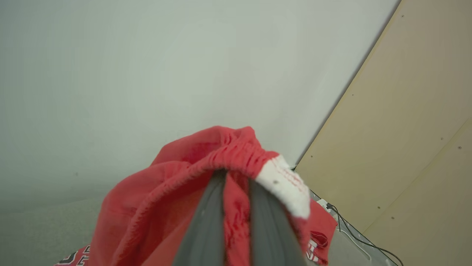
If I'm looking through this camera, how far away is the point at [34, 68]? Use mm. -> 278
does the camera sit more than 380 mm from the point at [53, 222] -> No.
Does the point at [37, 10] lie beyond 500 mm of the camera? -> No.
If you measured straight from the point at [53, 222] to the point at [37, 10] with a ruler, what would you get? Use mm. -> 307
